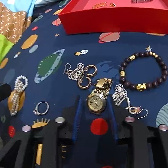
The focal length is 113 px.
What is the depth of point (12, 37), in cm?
32.7
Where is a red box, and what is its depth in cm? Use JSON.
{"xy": [127, 25], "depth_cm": 17.0}
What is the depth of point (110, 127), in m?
0.109
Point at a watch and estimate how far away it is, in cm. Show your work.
Pixel: (96, 103)
Edges: (93, 113), (102, 78)
Size in the image = √((102 - 93)² + (113 - 78)²) = 36 px
True size ≈ 4.0 cm
Depth = focal length × true size / size in the image = 113 × 4.0 / 36 = 12.6 cm
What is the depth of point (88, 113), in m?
0.122
